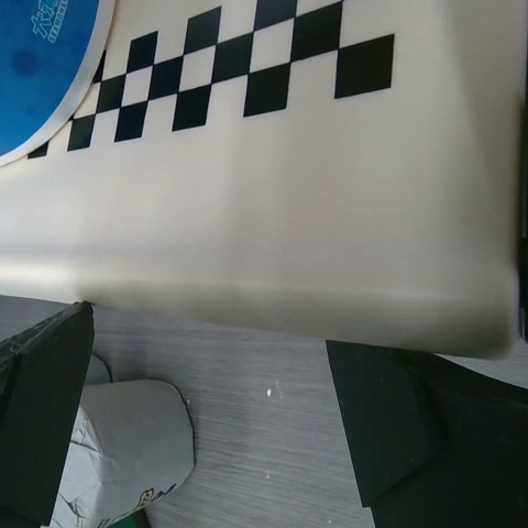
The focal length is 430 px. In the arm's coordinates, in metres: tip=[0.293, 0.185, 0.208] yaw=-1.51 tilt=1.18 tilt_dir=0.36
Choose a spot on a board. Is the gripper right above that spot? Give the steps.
Board: at (303, 220)
Spot straight below the gripper: (208, 315)
Error right in the picture ≈ 0.052 m
Error up in the picture ≈ 0.015 m
Picture right, in the arm's axes = (cos(yaw), sin(yaw)) = (cos(-1.51), sin(-1.51)) = (0.061, -0.998)
Picture up, in the arm's axes = (-sin(yaw), cos(yaw)) = (0.998, 0.061)
Move = error right × picture right + error up × picture up = 0.052 × (0.061, -0.998) + 0.015 × (0.998, 0.061) = (0.018, -0.051) m
Target = tip + move = (0.293, 0.185) + (0.018, -0.051) = (0.311, 0.134) m
Length of the move = √(0.018² + (-0.051)²) = 0.054 m
Lined up (within 0.02 m)? 0.054 ≥ 0.02, so no
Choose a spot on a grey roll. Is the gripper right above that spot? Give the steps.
Grey roll: at (127, 451)
Spot straight below the gripper: (208, 315)
Error right in the picture ≈ -0.146 m
Error up in the picture ≈ -0.079 m
Picture right, in the arm's axes = (cos(yaw), sin(yaw)) = (cos(-1.51), sin(-1.51)) = (0.061, -0.998)
Picture up, in the arm's axes = (-sin(yaw), cos(yaw)) = (0.998, 0.061)
Move = error right × picture right + error up × picture up = -0.146 × (0.061, -0.998) + (-0.079) × (0.998, 0.061) = (-0.088, 0.141) m
Target = tip + move = (0.293, 0.185) + (-0.088, 0.141) = (0.205, 0.326) m
Length of the move = √((-0.088)² + 0.141²) = 0.166 m
Lined up (within 0.02 m)? 0.166 ≥ 0.02, so no
